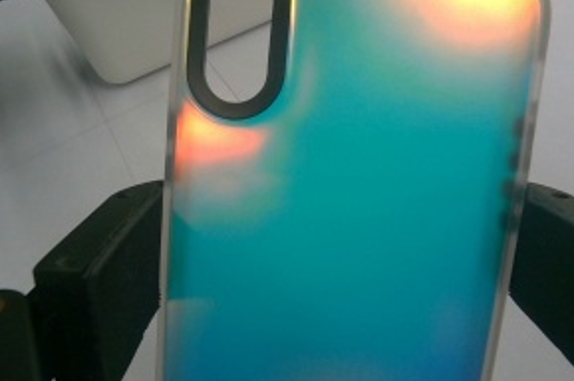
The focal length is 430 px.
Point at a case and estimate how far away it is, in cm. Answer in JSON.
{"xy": [350, 205], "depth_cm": 7.7}
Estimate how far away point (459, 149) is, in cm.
7.5
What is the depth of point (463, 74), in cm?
7.4
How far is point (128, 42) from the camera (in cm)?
31.3
